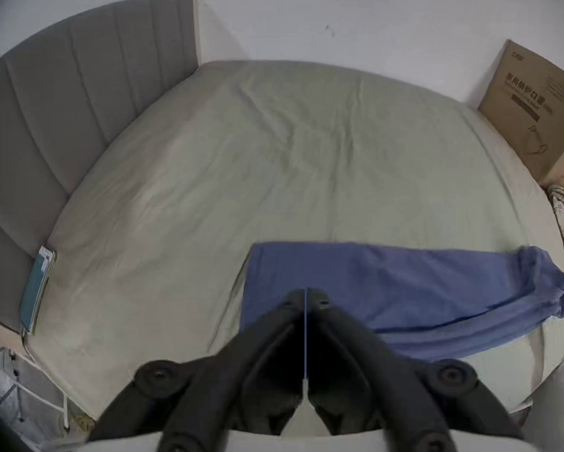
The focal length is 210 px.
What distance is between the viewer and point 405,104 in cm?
54.8

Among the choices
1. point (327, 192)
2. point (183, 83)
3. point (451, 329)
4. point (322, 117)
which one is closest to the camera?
point (451, 329)

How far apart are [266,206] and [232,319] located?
0.524ft

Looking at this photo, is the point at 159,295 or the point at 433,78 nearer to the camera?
the point at 159,295

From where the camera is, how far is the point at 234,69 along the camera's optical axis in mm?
655

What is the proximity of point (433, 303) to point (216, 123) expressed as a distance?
0.521 meters

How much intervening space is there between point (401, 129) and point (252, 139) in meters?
0.377

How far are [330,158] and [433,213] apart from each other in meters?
0.212

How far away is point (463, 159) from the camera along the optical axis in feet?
1.315

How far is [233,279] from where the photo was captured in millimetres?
248

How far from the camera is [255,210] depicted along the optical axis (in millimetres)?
300

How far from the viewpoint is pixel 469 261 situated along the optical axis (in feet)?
0.807

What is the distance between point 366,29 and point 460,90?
601 millimetres

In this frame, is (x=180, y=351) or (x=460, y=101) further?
(x=460, y=101)

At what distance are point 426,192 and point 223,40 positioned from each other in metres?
0.989

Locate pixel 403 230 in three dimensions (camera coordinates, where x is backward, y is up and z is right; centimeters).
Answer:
(-28.5, -1.0, 18.1)

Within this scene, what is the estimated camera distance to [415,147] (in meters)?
0.404

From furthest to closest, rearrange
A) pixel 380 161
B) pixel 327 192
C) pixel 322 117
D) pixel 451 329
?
pixel 322 117 → pixel 380 161 → pixel 327 192 → pixel 451 329

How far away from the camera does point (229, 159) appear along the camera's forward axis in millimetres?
358

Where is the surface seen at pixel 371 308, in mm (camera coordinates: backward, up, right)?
(-224, -99, 102)

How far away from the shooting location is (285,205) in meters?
0.305

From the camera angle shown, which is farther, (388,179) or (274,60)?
(274,60)

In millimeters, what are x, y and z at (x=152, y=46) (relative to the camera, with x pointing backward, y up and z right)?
(-411, 524, -421)
